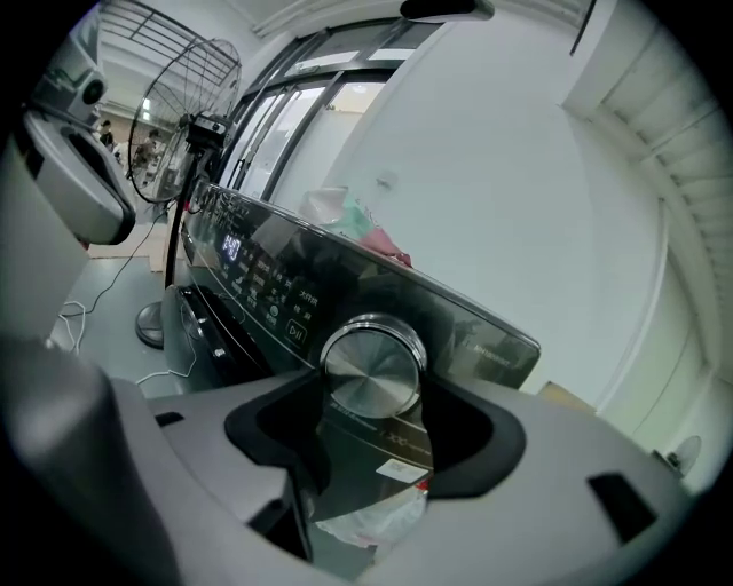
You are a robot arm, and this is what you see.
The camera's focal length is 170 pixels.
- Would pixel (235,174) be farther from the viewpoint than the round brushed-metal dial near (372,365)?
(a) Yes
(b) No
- a
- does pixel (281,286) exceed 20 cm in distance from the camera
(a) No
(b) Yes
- a
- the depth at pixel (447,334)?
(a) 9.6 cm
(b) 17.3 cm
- a
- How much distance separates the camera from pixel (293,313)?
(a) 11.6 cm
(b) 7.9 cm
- a
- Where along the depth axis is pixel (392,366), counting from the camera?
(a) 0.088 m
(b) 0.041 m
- a
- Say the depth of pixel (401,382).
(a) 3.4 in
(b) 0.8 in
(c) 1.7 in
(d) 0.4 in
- a
